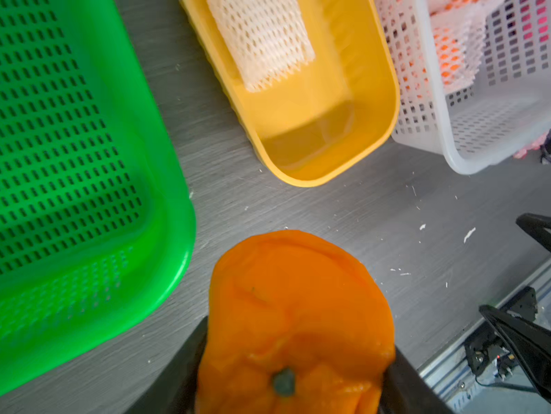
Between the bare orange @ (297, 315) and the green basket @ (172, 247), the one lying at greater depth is the green basket.
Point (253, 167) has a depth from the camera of 255 mm.
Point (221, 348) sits 63 mm from the camera.
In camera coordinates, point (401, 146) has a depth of 317 mm.
